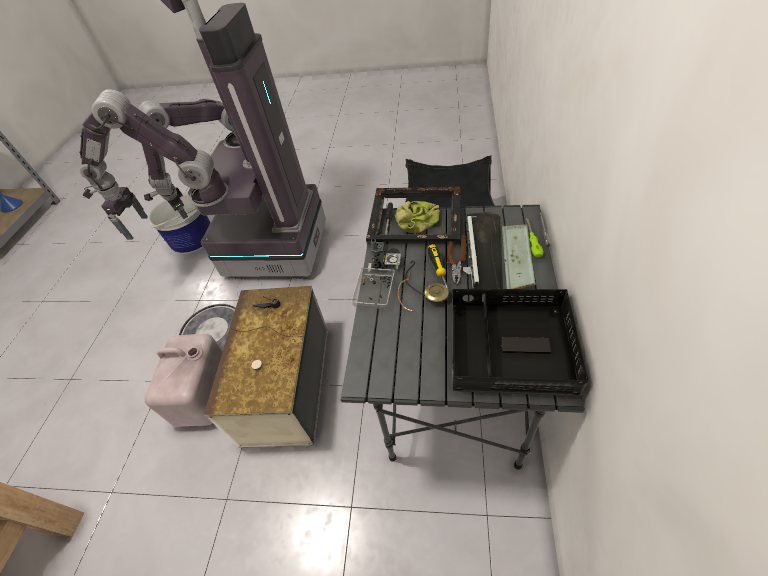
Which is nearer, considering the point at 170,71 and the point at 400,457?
the point at 400,457

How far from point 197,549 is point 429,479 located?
0.716m

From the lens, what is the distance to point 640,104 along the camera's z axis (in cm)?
65.2

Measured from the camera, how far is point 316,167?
2470 mm

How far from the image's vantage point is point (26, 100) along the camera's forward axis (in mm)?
2741

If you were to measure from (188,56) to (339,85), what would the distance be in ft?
4.082

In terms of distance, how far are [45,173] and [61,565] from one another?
2542mm

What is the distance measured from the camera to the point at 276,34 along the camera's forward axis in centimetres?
310.7

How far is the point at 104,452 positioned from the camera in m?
1.467

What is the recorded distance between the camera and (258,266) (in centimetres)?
183.9

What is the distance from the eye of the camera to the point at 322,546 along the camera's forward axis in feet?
3.966

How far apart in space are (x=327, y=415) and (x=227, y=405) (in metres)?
0.367

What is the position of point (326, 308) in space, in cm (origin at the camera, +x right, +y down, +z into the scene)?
(-24.3, 8.7, 177.5)

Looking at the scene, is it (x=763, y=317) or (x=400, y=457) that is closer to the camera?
(x=763, y=317)

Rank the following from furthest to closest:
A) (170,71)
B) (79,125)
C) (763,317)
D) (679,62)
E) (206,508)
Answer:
(170,71), (79,125), (206,508), (679,62), (763,317)

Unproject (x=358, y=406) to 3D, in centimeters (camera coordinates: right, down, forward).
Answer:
(-8.9, 41.6, 147.4)

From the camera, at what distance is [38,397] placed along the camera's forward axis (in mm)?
1645

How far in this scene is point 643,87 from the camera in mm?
642

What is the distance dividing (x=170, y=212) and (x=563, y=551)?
215.8cm

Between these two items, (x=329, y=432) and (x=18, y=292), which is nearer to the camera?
(x=329, y=432)

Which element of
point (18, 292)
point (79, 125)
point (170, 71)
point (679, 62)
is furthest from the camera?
point (170, 71)

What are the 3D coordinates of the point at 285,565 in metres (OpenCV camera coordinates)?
(-0.279, 0.785, 1.188)

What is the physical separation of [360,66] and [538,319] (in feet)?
9.426
